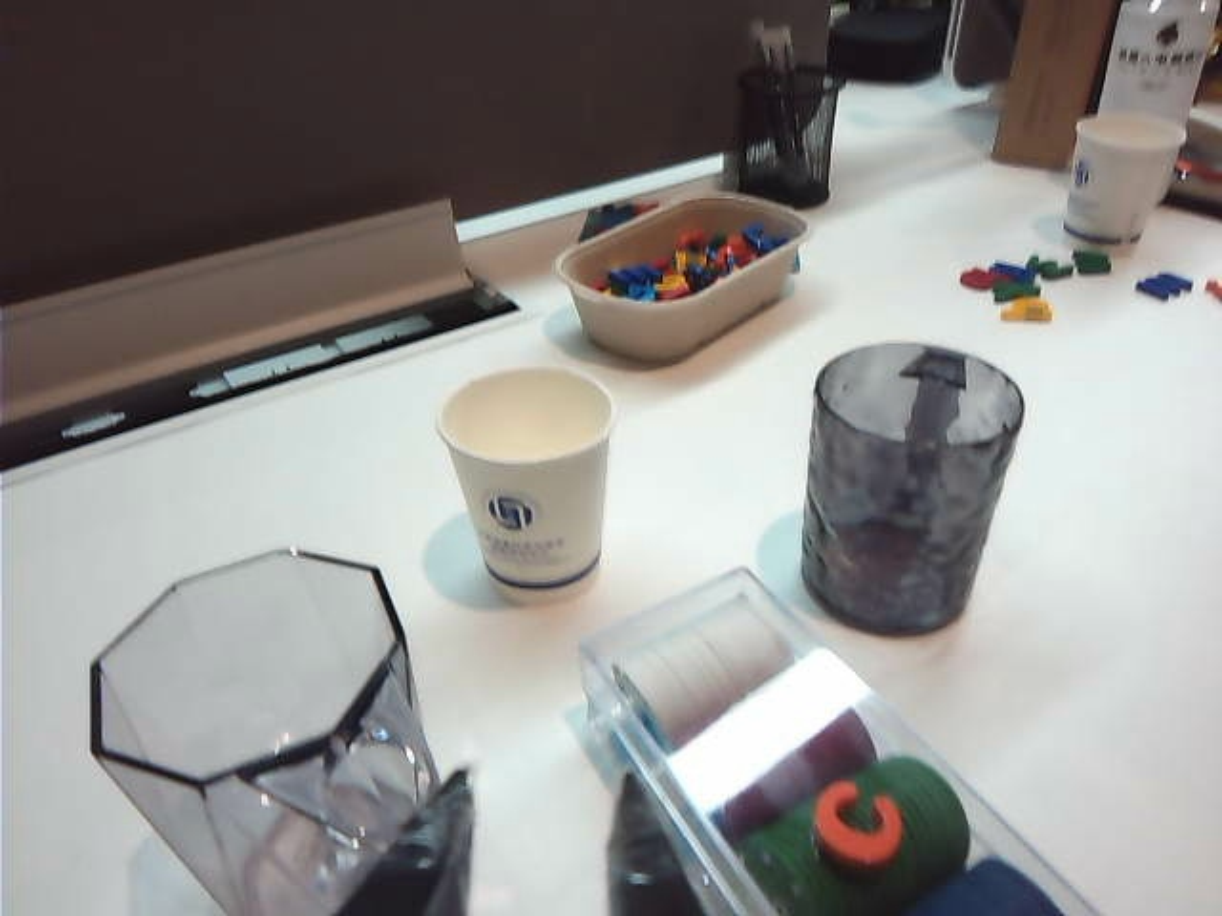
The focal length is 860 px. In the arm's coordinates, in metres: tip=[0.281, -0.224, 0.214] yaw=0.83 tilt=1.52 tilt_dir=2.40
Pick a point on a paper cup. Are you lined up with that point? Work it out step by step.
Paper cup: pixel (526, 479)
Spot straight below the gripper: below the image
Error right in the image: about -0.039 m
Error up in the image: about 0.215 m
Image right, in the arm's axes = (cos(yaw), sin(yaw)) = (cos(0.83), sin(0.83)) = (0.675, 0.738)
Image up, in the arm's axes = (-sin(yaw), cos(yaw)) = (-0.738, 0.675)
Move = error right * image right + error up * image up = -0.039 * (0.675, 0.738) + 0.215 * (-0.738, 0.675) = (-0.185, 0.116) m
Target = tip + move = (0.281, -0.224) + (-0.185, 0.116) = (0.096, -0.108) m
Distance to move = sqrt((-0.185)^2 + 0.116^2) = 0.218 m
Lined up (within 0.02 m)? 0.218 >= 0.02, so no
